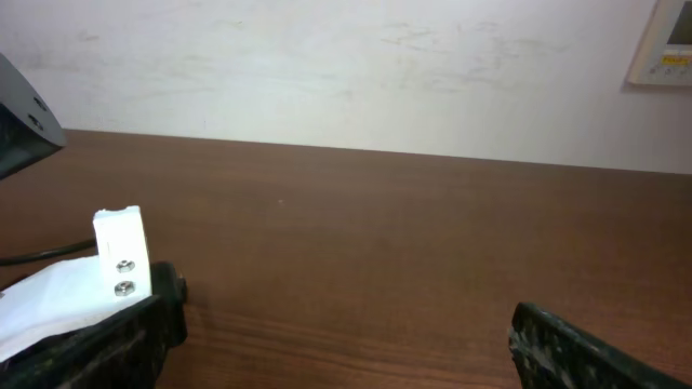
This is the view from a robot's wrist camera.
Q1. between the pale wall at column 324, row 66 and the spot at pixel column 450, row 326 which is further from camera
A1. The pale wall at column 324, row 66

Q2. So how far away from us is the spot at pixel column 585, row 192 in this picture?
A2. 51.1 centimeters

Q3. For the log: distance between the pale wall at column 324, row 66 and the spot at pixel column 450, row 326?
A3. 43.4 centimeters

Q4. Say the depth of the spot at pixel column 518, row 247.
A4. 39.7 centimeters

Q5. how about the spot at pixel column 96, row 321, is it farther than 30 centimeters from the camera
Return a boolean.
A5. False

